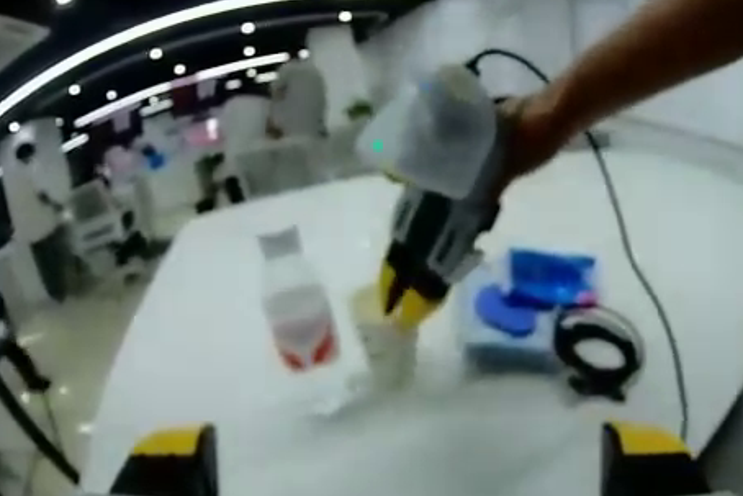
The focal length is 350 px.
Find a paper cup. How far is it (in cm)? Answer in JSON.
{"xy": [390, 346], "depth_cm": 30.7}
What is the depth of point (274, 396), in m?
0.326
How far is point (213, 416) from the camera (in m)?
0.300
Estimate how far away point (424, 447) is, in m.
0.268
